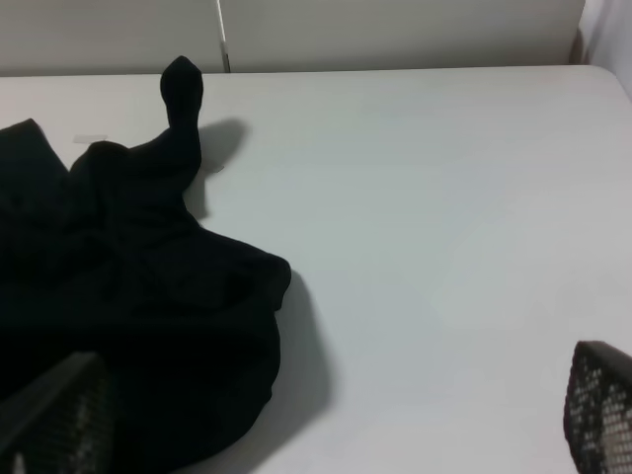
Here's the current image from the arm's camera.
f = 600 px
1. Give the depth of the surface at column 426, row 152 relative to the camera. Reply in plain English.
59.1 cm.
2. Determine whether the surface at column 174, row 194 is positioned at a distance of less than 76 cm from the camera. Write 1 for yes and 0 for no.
1
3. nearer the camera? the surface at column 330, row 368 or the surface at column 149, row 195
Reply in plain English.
The surface at column 330, row 368, it seems.
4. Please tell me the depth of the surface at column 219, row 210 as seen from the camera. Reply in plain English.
It's roughly 54.1 cm from the lens.
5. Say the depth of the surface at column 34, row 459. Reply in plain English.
It's 9.9 cm away.
